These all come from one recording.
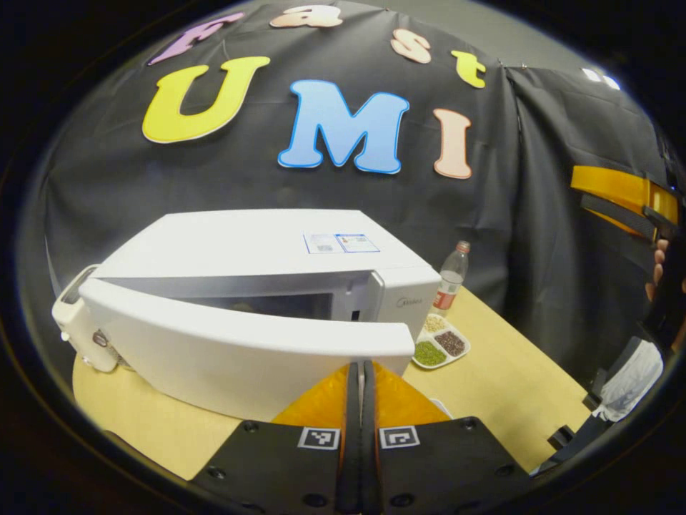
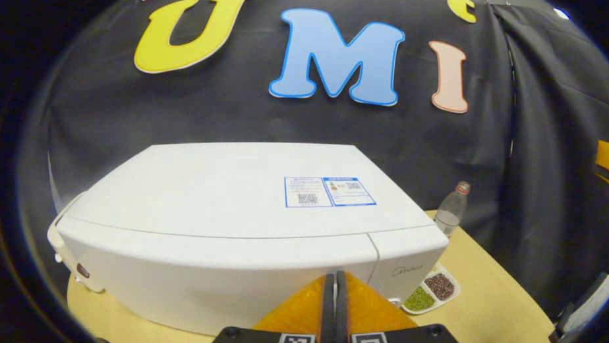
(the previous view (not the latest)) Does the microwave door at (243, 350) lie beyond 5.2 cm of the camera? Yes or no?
yes

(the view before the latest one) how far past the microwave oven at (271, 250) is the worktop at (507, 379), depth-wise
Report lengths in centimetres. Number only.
8.9

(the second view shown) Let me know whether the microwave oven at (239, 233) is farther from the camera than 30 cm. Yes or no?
no

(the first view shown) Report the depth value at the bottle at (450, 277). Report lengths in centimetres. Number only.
50.9

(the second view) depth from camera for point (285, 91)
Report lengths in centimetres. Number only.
51.2

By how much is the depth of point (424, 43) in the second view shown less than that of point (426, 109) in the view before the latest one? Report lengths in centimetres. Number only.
9.8

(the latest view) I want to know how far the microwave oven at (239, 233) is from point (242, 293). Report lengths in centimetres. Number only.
5.8

